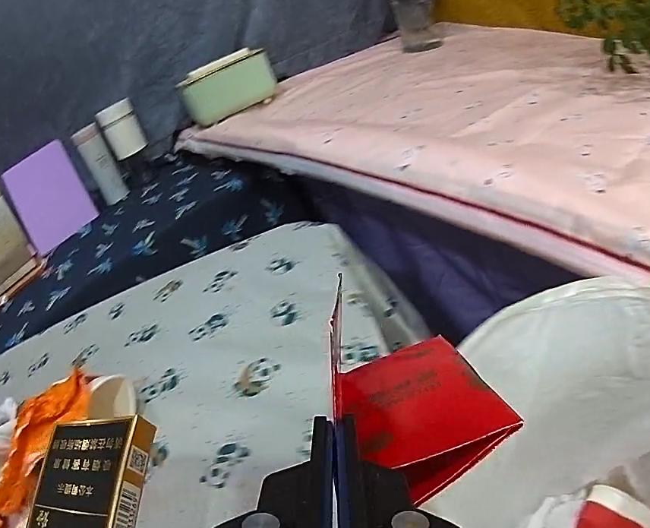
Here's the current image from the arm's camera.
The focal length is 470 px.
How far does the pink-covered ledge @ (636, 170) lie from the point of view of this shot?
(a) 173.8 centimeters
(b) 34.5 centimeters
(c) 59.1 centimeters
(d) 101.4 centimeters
(b) 34.5 centimeters

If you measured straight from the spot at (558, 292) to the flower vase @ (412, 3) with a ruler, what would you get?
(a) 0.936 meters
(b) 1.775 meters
(a) 0.936 meters

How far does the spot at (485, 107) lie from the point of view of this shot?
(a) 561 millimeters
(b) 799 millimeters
(a) 561 millimeters

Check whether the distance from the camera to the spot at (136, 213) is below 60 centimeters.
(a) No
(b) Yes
(a) No

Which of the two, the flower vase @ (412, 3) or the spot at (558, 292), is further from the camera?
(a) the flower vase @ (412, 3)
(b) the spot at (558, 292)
(a) the flower vase @ (412, 3)

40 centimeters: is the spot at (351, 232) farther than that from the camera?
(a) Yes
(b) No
(a) Yes

